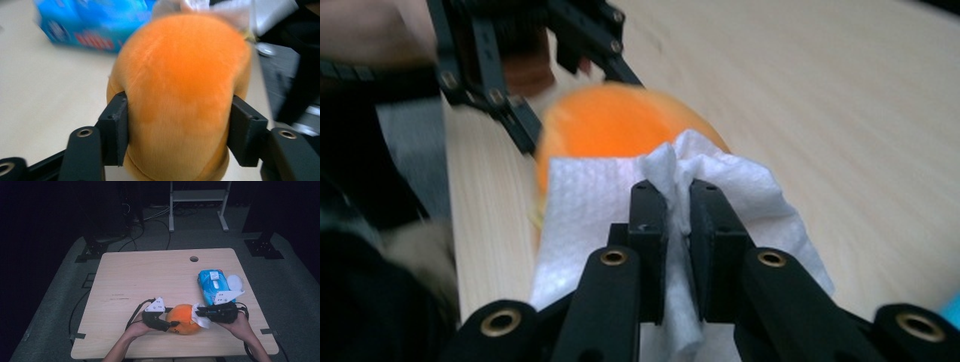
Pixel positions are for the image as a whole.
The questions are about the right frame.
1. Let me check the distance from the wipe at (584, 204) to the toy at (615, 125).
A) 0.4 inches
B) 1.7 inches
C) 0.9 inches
B
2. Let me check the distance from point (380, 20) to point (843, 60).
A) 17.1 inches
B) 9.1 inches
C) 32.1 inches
A
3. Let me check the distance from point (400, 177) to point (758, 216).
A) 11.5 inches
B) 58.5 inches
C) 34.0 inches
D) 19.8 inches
D
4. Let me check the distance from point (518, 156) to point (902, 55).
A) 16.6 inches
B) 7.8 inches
A
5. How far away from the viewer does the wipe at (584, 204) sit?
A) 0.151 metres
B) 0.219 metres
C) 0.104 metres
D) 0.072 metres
C
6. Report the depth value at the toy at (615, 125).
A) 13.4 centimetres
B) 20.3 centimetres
A
